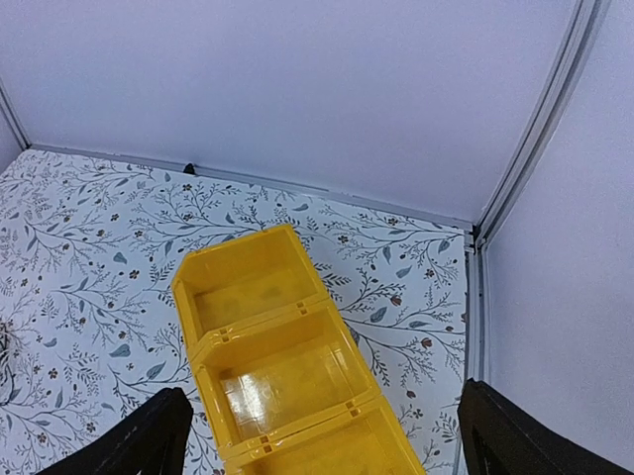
- Who is nearer to the camera, the spot at (215, 126) or the spot at (451, 382)?
- The spot at (451, 382).
- Who is nearer to the camera, the spot at (313, 381) or the spot at (472, 436)?
- The spot at (472, 436).
- Who is nearer to the camera, the spot at (570, 191) or the spot at (279, 66)?
- The spot at (570, 191).
- Range to the spot at (110, 281)? (Unit: mm)
- 450 mm.
